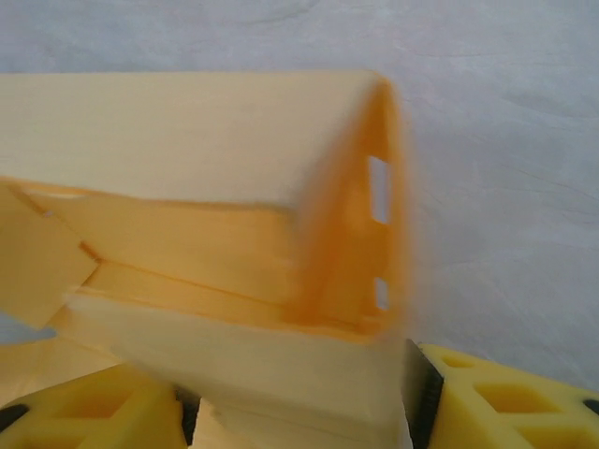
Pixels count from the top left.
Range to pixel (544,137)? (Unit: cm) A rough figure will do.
About 20 cm.
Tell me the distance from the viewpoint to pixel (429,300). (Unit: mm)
Around 169 mm.
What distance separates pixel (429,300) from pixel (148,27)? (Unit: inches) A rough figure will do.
About 12 in.
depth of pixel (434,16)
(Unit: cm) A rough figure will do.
Somewhere near 25 cm.
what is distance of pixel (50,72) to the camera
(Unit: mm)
The camera is 287 mm from pixel (50,72).
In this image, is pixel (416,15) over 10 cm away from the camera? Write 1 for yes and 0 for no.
1
